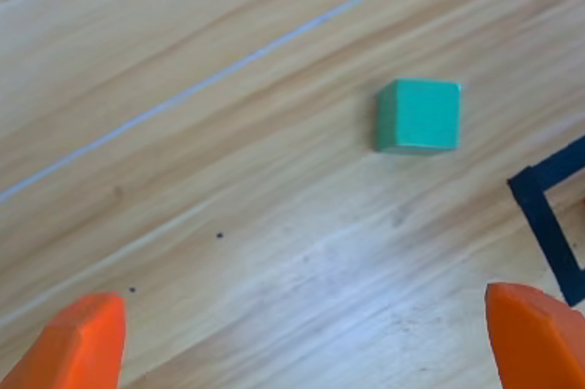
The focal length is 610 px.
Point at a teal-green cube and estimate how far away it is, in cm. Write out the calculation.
Location: (416, 109)
Edges: (377, 117), (460, 117)
Apparent size = 460 - 377 = 83 px
Actual size ~ 5.0 cm
Distance = focal length * actual size / apparent size = 610 * 5.0 / 83 = 36.7 cm
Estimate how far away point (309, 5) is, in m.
0.39
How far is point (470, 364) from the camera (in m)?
0.43
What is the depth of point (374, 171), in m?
0.41
